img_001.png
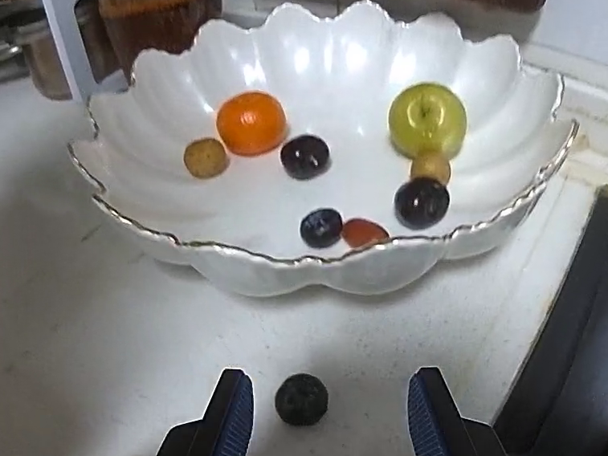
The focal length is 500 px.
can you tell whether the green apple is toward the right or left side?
right
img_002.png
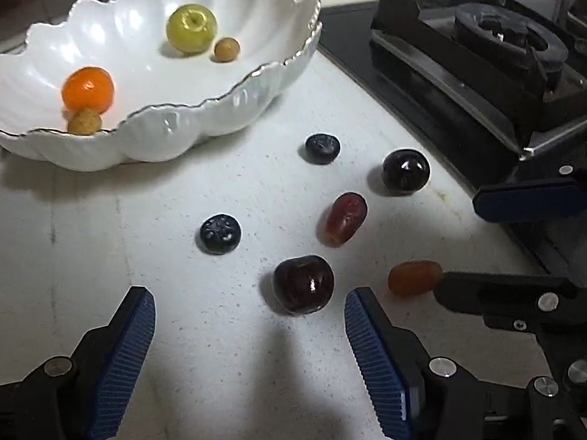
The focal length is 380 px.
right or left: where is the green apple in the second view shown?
left
